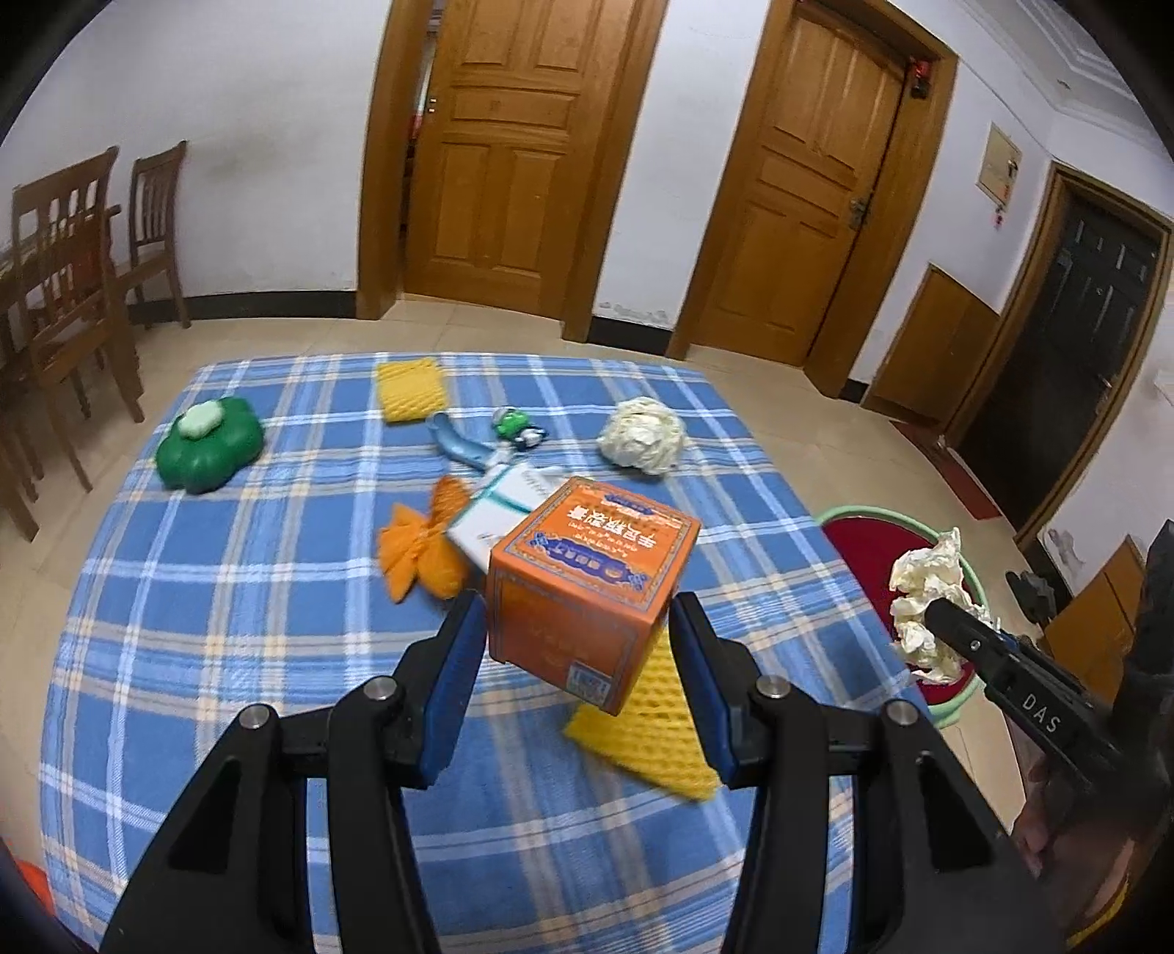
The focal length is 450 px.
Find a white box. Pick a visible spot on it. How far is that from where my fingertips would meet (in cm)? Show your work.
Where the fingertips would meet: at (581, 603), depth ≈ 13.1 cm
White box: at (492, 514), depth ≈ 19.3 cm
Ahead = object depth - fingertip depth = 19.3 - 13.1 = 6.2 cm
Right of the fingertips ≈ -3.8 cm
Down from the fingertips ≈ -2.2 cm
Total distance = √(ahead² + right² + down²) = √(6.2² + (-3.8)² + (-2.2)²) = 7.6 cm
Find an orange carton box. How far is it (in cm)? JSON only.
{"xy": [588, 580], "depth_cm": 10.4}
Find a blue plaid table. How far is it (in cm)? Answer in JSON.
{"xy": [221, 624], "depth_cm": 17.6}
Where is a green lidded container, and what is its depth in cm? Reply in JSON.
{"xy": [210, 445], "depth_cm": 23.3}
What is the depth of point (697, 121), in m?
1.189
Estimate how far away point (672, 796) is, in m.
0.168
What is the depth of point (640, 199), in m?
1.410
